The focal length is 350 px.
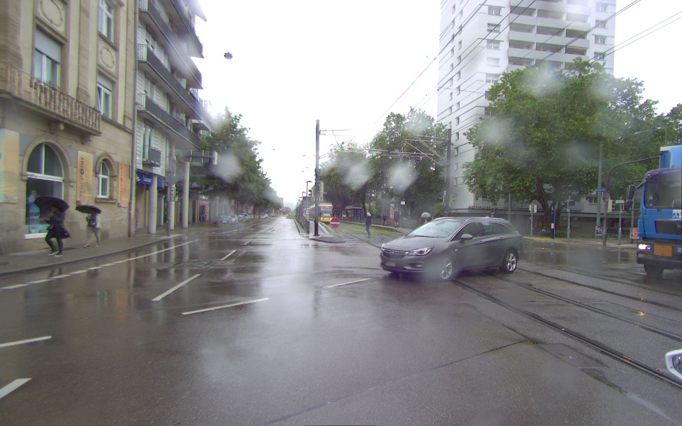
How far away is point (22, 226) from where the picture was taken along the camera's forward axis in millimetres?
11988

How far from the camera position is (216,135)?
40.6m

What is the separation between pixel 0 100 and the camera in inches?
424

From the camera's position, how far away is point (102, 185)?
1745 cm

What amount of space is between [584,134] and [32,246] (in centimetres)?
4494

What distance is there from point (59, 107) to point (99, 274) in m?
7.55

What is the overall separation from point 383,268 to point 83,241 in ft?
41.8

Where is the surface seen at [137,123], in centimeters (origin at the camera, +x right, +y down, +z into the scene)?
(-1233, -532, 2090)

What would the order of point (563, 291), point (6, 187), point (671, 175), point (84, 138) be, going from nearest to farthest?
point (563, 291), point (671, 175), point (6, 187), point (84, 138)

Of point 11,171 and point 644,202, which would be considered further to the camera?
point 11,171

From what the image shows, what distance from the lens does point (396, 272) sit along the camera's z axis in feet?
27.9

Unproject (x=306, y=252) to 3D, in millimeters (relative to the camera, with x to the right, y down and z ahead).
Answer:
(-2099, 2011, 19620)

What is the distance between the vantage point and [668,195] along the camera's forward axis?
1029cm

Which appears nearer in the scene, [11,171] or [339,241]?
[11,171]

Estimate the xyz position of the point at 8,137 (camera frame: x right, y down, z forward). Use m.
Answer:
(-10.63, -2.38, 11.08)

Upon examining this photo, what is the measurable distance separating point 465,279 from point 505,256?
204 cm

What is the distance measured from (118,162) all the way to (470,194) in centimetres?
5315

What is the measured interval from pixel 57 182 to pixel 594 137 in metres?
49.0

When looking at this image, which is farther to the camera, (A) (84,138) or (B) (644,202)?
(A) (84,138)

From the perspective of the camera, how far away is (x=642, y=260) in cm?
957

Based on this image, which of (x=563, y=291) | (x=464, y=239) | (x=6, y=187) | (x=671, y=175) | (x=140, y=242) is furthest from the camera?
(x=140, y=242)

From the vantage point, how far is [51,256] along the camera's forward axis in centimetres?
1081

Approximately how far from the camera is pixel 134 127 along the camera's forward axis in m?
20.3
